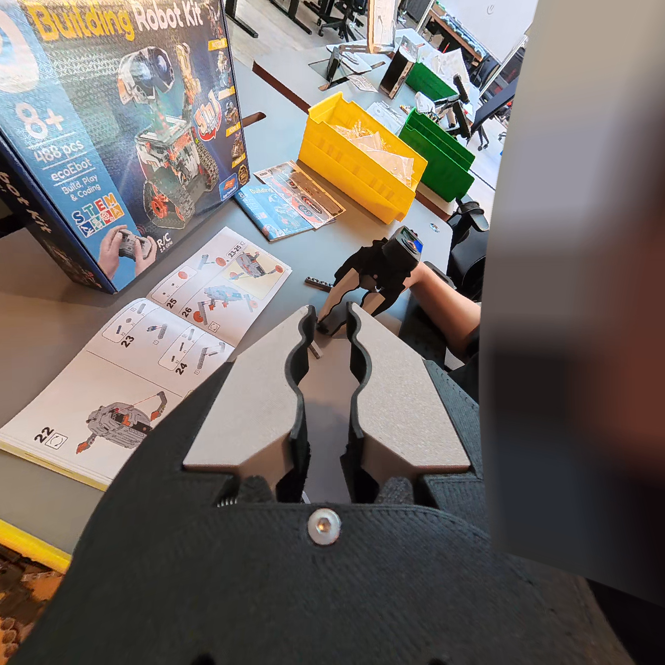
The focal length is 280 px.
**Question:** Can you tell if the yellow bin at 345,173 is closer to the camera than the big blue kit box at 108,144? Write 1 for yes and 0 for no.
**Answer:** 0

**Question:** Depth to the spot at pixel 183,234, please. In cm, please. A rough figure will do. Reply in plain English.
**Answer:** Close to 38 cm.

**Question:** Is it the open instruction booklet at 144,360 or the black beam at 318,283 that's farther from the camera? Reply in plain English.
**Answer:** The black beam, it's more distant.

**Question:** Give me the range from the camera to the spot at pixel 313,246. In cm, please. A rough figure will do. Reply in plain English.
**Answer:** Maybe 53 cm.

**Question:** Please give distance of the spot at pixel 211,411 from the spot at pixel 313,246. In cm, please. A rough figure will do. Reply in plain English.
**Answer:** Close to 49 cm.

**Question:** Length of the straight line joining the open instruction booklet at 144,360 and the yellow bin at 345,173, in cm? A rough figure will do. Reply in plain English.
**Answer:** Roughly 56 cm in a straight line.

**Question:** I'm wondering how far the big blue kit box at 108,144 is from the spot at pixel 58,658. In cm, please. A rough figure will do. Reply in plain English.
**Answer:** I'd say 36 cm.

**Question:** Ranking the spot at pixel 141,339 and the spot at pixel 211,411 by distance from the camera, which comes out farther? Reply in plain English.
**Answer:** Farther: the spot at pixel 141,339

